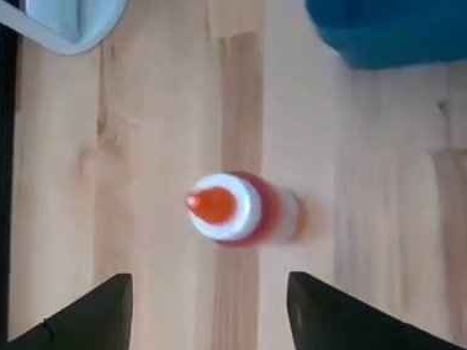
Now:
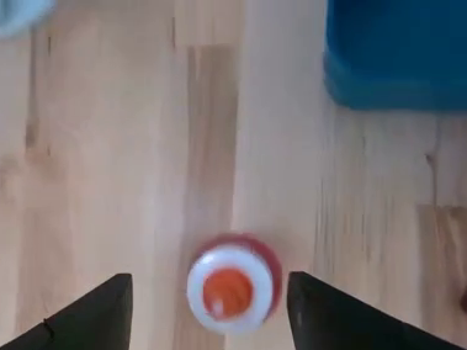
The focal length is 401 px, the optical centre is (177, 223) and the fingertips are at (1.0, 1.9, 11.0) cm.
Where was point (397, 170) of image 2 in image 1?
[411, 121]
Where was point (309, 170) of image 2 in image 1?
[329, 131]
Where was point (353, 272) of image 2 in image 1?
[372, 223]
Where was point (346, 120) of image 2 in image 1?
[362, 82]
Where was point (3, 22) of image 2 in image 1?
[78, 40]
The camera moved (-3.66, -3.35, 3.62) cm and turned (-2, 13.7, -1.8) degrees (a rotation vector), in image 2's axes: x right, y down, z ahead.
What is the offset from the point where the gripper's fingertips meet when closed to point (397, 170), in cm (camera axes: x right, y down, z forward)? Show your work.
Match in image 1: (411, 121)
Lens distortion: small
Corrected for the turn = (411, 121) rotated by (2, -13.7, 1.8) degrees = (301, 122)
Parallax in x = 301 − 397 = -96 px
Pixels from centre = 301 − 177 = 124 px
Depth = (focal length × move right − pixels from centre × move ahead) / parallax = (401 × (-3.66) − 124 × 3.62) / (-96) = (-1467.66 − 448.88) / (-96) = -1916.54 / (-96) = 20.0 cm
Right of the camera = (x − centre x) × depth / focal length = (397 − 177) × 20.0 / 401 = 11.0 cm
Down from the camera = (y − centre y) × depth / focal length = (170 − 223) × 20.0 / 401 = -2.6 cm
From the fingertips = (right, down, depth) − fingertips = (11.0, -2.6, 20.0) − (1.0, 1.9, 11.0) = (10.0, -4.5, 9.0) cm
Between the fingers? no
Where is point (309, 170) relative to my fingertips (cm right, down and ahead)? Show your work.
Match in image 1: (329, 131)
Lens distortion: small
Corrected for the turn = (329, 131) rotated by (2, -13.7, 1.8) degrees = (230, 125)
Parallax in x = 230 − 309 = -79 px
Pixels from centre = 230 − 177 = 53 px
Depth = (focal length × move right − pixels from centre × move ahead) / parallax = (401 × (-3.66) − 53 × 3.62) / (-79) = (-1467.66 − 191.86) / (-79) = -1659.52 / (-79) = 21.0 cm
Right of the camera = (x − centre x) × depth / focal length = (309 − 177) × 21.0 / 401 = 6.9 cm
Down from the camera = (y − centre y) × depth / focal length = (170 − 223) × 21.0 / 401 = -2.8 cm
From the fingertips = (right, down, depth) − fingertips = (6.9, -2.8, 21.0) − (1.0, 1.9, 11.0) = (5.9, -4.7, 10.0) cm
Between the fingers? no
